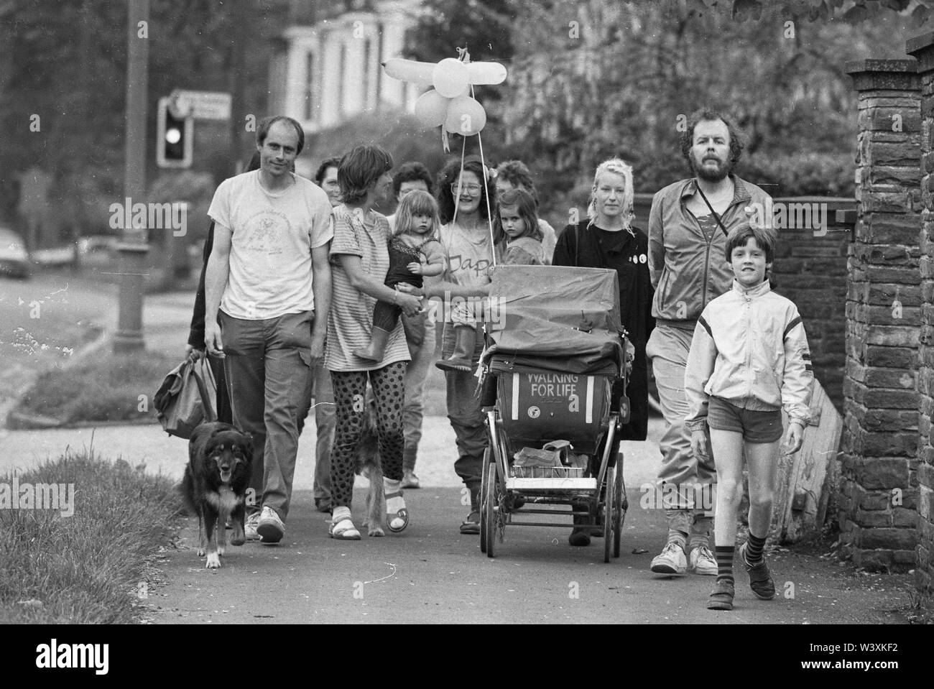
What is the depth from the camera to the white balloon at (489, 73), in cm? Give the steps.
Edges: (469, 73), (507, 73)
Physical size across the line of sight ≈ 23.7 cm
Size in pixels = 507 - 469 = 38 px
Focal length ≈ 3070 px
Depth = focal length × physical size / size in pixels = 3070 × 23.7 / 38 = 1914.7 cm
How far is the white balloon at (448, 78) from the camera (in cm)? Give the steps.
Edges: (450, 57), (450, 98)
Physical size across the line of sight ≈ 25.2 cm
Size in pixels = 98 - 57 = 41 px
Depth = focal length × physical size / size in pixels = 3070 × 25.2 / 41 = 1886.9 cm
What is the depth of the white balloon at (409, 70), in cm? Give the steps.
Edges: (382, 67), (432, 75)
Physical size across the line of sight ≈ 31.2 cm
Size in pixels = √((432 - 382)² + (75 - 67)²) = 51 px
Depth = focal length × physical size / size in pixels = 3070 × 31.2 / 51 = 1878.1 cm
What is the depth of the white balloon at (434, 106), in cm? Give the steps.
Edges: (432, 89), (432, 128)
Physical size across the line of sight ≈ 24.2 cm
Size in pixels = 128 - 89 = 39 px
Depth = focal length × physical size / size in pixels = 3070 × 24.2 / 39 = 1905.0 cm
